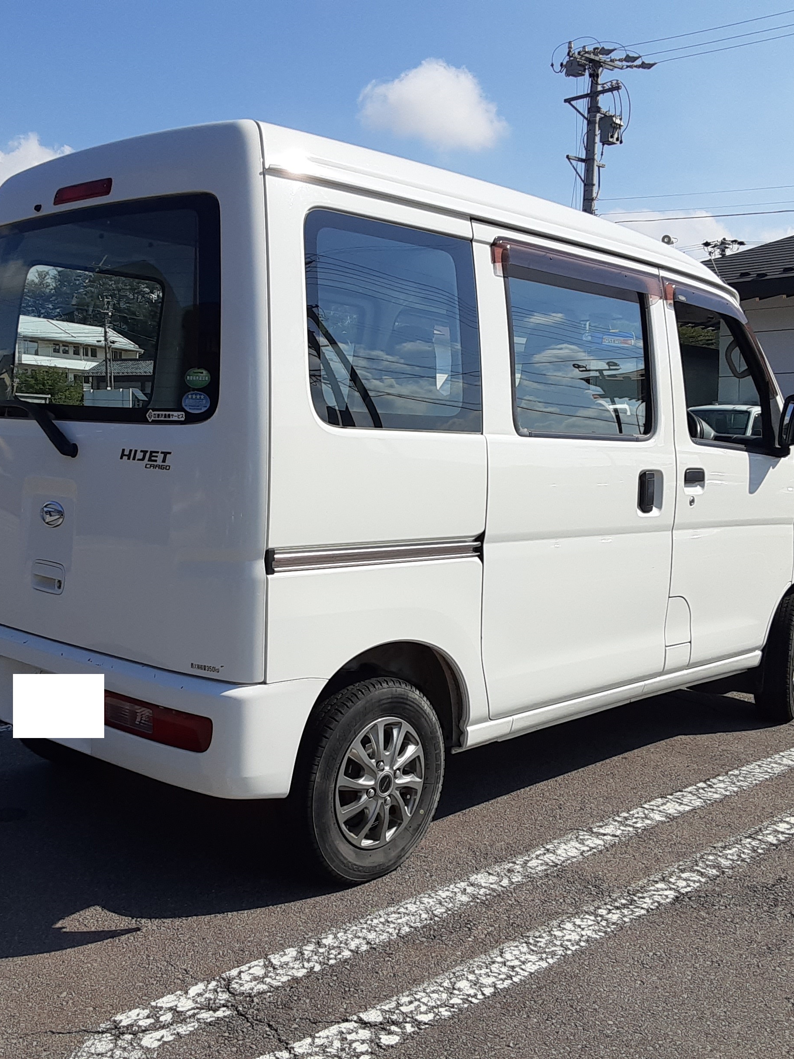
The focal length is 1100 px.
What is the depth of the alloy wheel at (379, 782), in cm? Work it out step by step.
Endpoints: (403, 719), (353, 846)
Real size ≈ 34.3 cm
Apparent size = √((403 − 353)² + (846 − 719)²) = 136 px
Distance = focal length × real size / apparent size = 1100 × 34.3 / 136 = 277.4 cm
